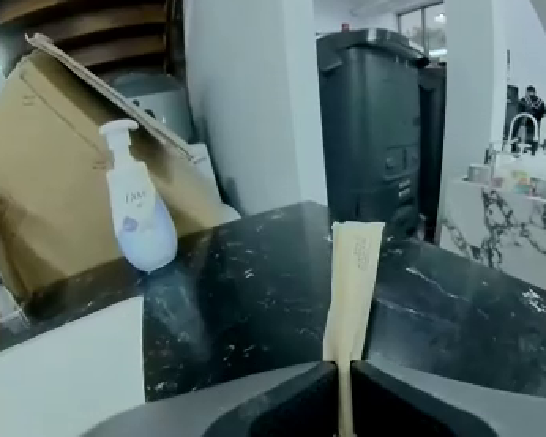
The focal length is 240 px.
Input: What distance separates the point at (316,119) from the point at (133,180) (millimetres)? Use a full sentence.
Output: The vector from the point at (316,119) to the point at (133,180) has a length of 549 millimetres.
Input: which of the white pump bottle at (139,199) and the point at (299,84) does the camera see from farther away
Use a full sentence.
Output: Of the white pump bottle at (139,199) and the point at (299,84), the more distant from the viewpoint is the point at (299,84).
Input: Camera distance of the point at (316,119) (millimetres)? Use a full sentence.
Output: The point at (316,119) appears at a camera distance of 674 millimetres.
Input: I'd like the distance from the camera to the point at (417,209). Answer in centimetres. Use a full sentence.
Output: The point at (417,209) has a depth from the camera of 109.6 centimetres.
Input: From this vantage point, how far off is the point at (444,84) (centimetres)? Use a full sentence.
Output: From where the picture was taken, the point at (444,84) is about 102.5 centimetres away.
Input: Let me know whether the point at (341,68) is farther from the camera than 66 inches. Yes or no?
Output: no
